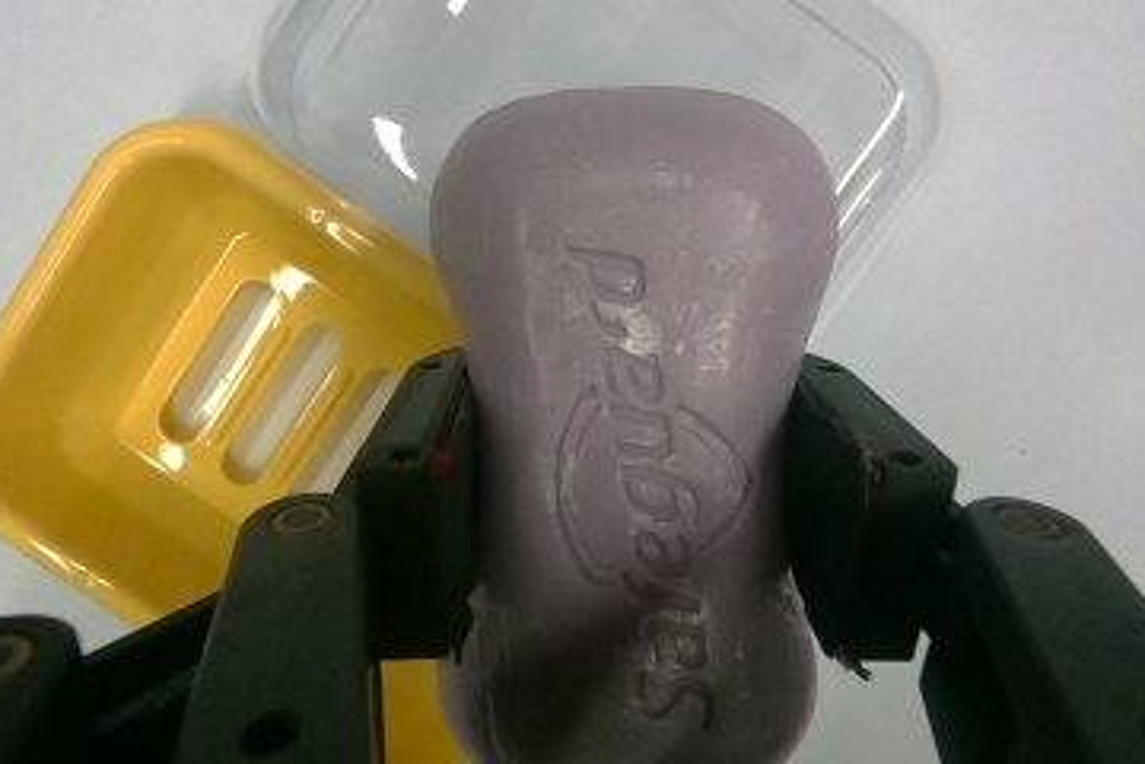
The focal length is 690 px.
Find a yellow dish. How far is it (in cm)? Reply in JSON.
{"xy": [224, 313], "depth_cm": 15.6}
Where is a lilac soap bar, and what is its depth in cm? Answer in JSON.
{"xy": [637, 202], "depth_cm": 7.7}
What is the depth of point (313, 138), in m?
0.160
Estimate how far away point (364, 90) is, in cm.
15.9
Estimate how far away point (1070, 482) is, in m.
0.164
